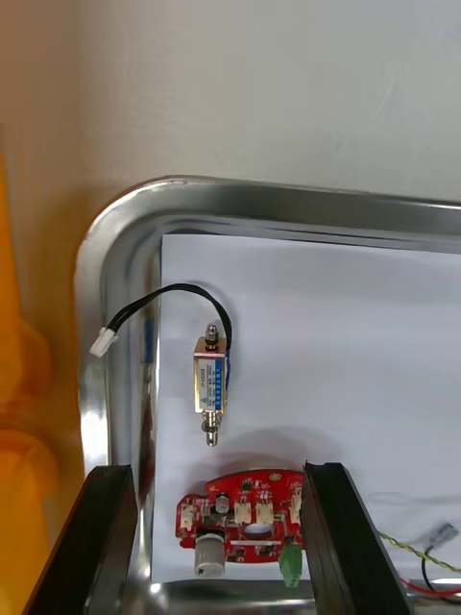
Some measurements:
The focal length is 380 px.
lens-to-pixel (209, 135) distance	14.2 cm
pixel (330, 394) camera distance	18.3 cm
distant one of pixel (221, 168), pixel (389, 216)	Pixel (221, 168)
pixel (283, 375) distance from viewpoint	17.8 cm
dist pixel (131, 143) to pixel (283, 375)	11.9 cm
